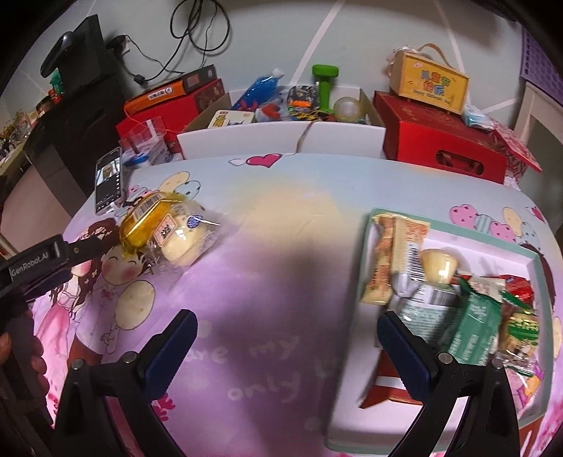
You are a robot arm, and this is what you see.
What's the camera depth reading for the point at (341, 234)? 235 mm
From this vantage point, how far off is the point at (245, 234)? 245 mm
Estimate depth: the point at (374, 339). 166 mm
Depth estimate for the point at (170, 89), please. 378 mm
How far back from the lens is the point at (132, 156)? 419 mm
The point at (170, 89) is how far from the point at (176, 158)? 206 mm
